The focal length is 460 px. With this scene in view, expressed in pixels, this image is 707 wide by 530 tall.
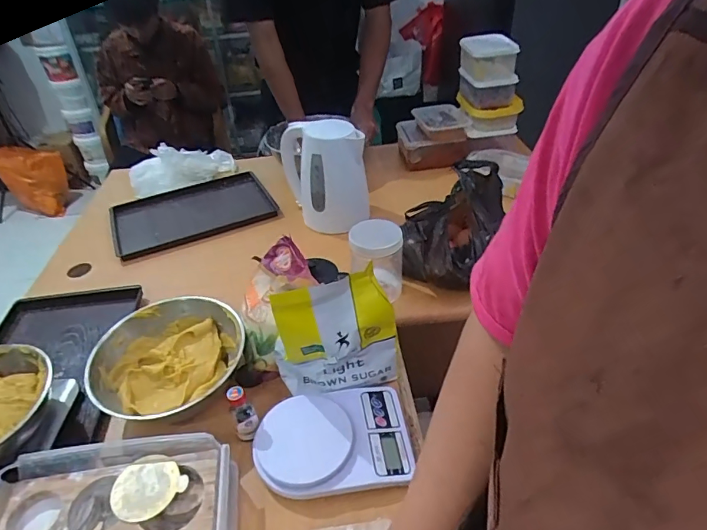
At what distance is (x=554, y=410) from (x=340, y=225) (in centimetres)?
90.3

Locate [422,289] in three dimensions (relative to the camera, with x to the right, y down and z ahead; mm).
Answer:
(124, 44, 835)

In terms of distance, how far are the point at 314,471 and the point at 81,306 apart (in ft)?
1.95

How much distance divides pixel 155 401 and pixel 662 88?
67.1cm

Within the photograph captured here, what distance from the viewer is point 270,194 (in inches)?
45.95

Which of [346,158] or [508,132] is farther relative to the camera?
[508,132]

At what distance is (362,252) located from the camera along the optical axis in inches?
29.97

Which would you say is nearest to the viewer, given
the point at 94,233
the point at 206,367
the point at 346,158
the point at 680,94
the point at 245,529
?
the point at 680,94

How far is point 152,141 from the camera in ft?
6.70

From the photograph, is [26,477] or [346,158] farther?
[346,158]

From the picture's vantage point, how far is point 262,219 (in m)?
1.05

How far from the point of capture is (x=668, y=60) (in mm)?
199

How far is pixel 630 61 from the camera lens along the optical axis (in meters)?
0.21

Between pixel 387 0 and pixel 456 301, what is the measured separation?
113.3 centimetres

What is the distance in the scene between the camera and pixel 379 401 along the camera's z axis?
25.23 inches

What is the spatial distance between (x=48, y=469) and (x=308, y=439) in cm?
32.5

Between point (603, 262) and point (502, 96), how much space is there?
108.6 centimetres

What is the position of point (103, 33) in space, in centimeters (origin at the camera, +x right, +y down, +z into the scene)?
(-122.3, -113.5, 218.5)

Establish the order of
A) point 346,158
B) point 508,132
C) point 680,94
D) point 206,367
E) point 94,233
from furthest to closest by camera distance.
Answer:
point 508,132
point 94,233
point 346,158
point 206,367
point 680,94

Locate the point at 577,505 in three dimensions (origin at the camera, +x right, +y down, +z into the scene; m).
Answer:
(0.094, 0.101, 0.195)

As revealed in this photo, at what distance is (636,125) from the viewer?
20.8 cm

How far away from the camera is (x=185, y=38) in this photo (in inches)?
76.03

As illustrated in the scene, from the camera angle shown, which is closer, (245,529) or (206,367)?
(245,529)
